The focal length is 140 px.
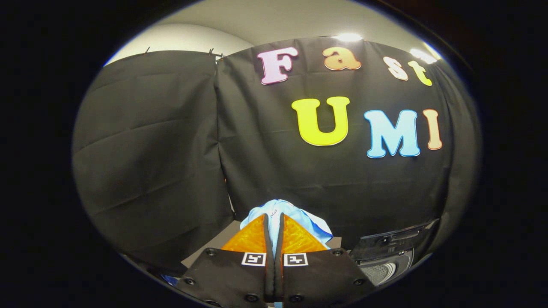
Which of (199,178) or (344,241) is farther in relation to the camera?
(344,241)

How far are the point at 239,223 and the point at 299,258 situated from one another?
1.604 ft

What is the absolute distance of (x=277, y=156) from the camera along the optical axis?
2.691 feet

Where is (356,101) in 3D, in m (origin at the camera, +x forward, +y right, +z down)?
(0.640, 0.450, -0.386)

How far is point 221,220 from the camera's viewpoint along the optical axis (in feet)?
2.61

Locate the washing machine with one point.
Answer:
(387, 256)

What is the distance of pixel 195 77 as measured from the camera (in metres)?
0.65

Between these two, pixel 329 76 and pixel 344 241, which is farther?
pixel 344 241

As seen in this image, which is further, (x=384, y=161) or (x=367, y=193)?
(x=367, y=193)

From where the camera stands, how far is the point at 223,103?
76.3cm

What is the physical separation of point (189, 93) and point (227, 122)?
34.8 centimetres

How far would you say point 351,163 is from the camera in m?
0.73

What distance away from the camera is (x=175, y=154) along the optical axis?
0.61m

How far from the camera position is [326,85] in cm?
67.3

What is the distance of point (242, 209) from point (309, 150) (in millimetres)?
614

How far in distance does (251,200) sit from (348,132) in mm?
754

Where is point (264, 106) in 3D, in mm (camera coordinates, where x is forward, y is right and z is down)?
(761, -77, -360)

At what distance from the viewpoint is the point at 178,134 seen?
61.9 centimetres
